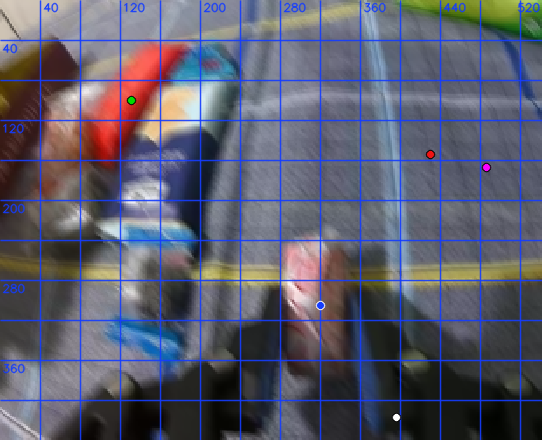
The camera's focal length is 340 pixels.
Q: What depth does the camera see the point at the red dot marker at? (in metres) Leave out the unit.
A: 0.160
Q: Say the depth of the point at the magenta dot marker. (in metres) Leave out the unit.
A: 0.150
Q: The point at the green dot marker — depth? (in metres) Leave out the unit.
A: 0.216
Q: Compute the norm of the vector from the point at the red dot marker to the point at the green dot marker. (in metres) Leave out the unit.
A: 0.198
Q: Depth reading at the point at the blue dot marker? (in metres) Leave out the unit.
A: 0.108
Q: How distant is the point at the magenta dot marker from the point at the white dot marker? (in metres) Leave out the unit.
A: 0.141
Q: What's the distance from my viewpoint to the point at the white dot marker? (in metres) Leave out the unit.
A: 0.064
